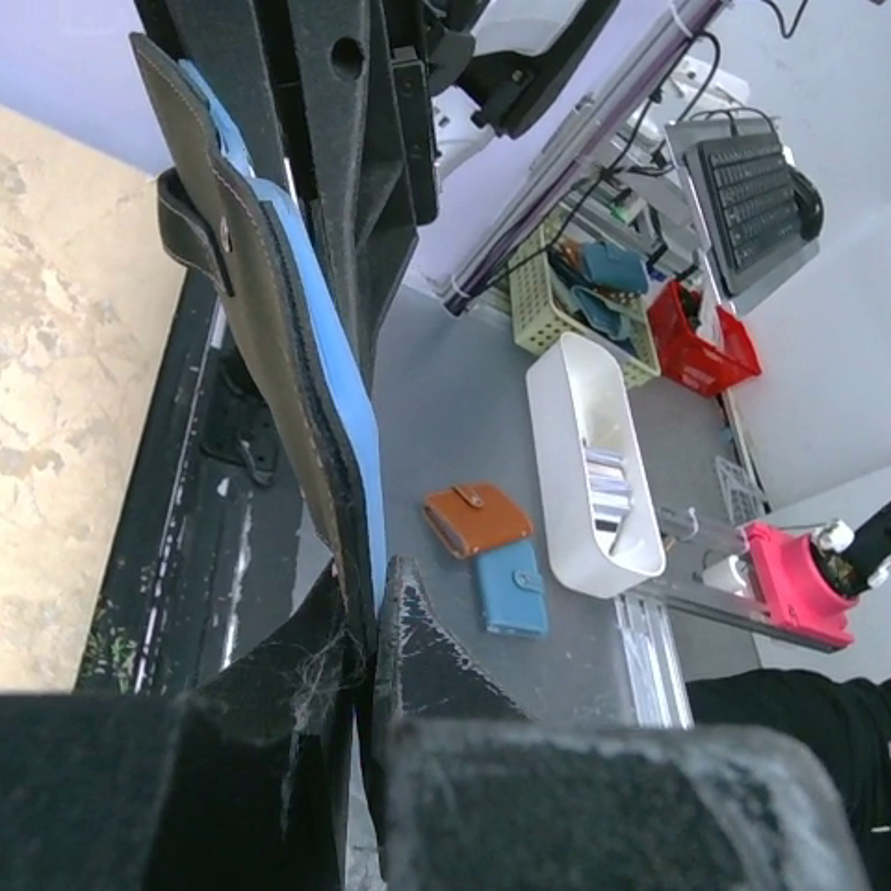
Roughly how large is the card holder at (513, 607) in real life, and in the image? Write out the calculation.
Actual size ≈ 8.9 cm
Opposite edges: (505, 547), (518, 633)
Size in the image = sqrt((518 - 505)^2 + (633 - 547)^2) = 87 px
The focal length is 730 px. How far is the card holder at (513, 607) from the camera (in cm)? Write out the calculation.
Depth = focal length * actual size / size in the image = 730 * 8.9 / 87 = 74.7 cm
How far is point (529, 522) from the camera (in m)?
0.78
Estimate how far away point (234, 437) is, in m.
0.66
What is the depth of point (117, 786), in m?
0.03
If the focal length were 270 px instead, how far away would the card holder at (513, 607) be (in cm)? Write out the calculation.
Depth = focal length * actual size / size in the image = 270 * 8.9 / 87 = 27.6 cm
